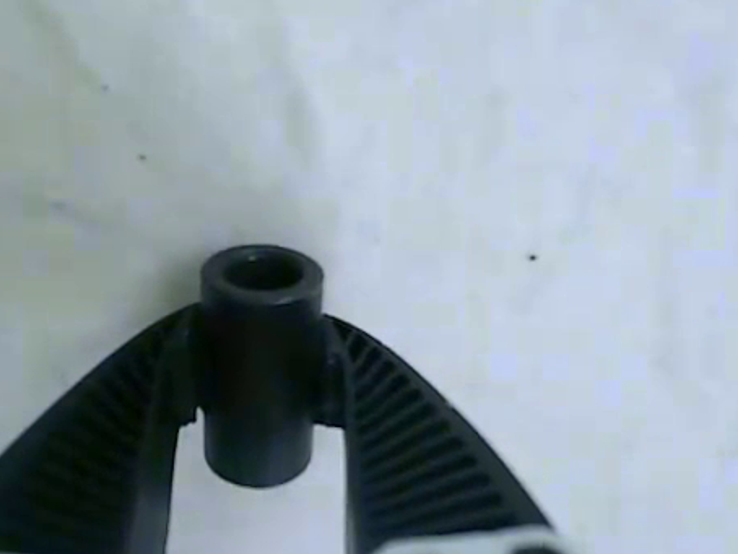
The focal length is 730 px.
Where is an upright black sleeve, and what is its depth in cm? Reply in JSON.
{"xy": [262, 356], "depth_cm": 11.5}
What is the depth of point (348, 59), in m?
0.12
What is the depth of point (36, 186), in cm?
12.1
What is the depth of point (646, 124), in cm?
12.2
